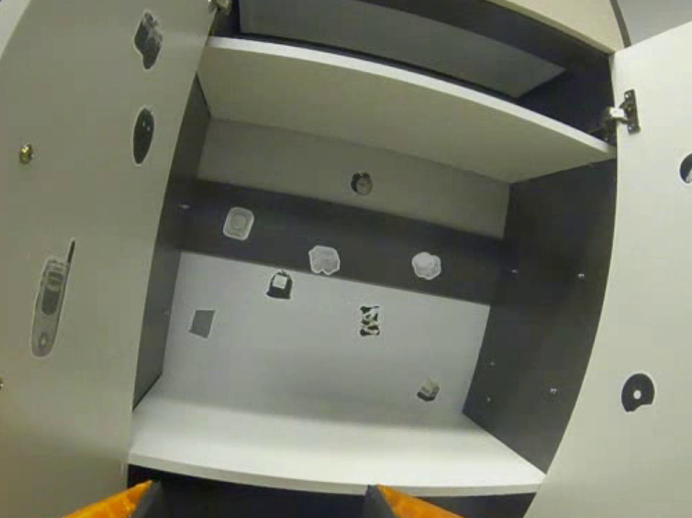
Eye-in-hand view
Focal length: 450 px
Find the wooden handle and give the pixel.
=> Not in the image
